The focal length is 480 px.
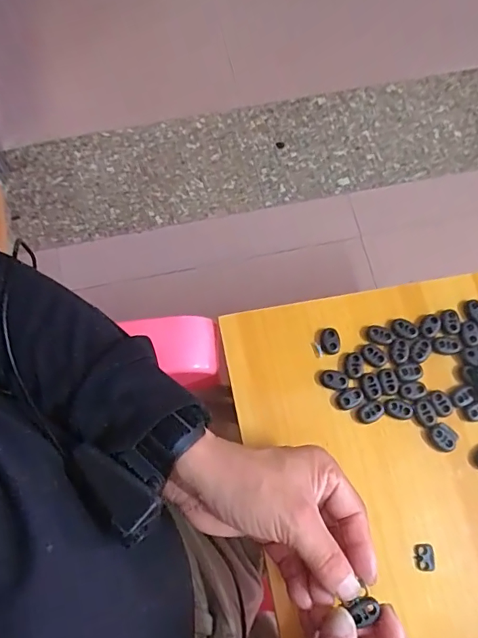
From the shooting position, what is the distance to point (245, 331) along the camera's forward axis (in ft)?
1.290

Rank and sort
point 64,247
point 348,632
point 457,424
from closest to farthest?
point 348,632, point 457,424, point 64,247

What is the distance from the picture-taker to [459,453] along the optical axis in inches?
14.56

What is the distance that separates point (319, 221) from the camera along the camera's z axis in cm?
100.8

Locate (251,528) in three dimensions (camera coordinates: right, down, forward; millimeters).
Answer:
(7, 124, 276)

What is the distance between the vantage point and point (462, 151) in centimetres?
108.1

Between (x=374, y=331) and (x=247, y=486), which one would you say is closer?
(x=247, y=486)

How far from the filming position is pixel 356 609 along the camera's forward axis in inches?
11.23

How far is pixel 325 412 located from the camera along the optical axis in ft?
1.237

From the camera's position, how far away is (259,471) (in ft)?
0.936

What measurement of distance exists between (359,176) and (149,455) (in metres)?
0.911

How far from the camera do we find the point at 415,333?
0.398 meters

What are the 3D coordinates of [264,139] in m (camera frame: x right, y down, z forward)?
(0.052, -0.383, 1.081)

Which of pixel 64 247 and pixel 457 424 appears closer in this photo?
pixel 457 424

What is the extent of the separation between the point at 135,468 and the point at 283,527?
9.6 centimetres

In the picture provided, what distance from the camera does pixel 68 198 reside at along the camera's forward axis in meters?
0.990

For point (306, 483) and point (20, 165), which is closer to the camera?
point (306, 483)

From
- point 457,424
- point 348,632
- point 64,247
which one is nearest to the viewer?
point 348,632

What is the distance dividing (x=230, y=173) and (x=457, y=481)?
2.683ft

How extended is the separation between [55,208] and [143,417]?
2.592 ft

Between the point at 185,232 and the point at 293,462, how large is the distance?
74.7cm

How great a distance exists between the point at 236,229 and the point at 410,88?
532 mm

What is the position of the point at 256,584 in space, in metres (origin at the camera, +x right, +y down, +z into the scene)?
(0.016, 0.238, 0.414)
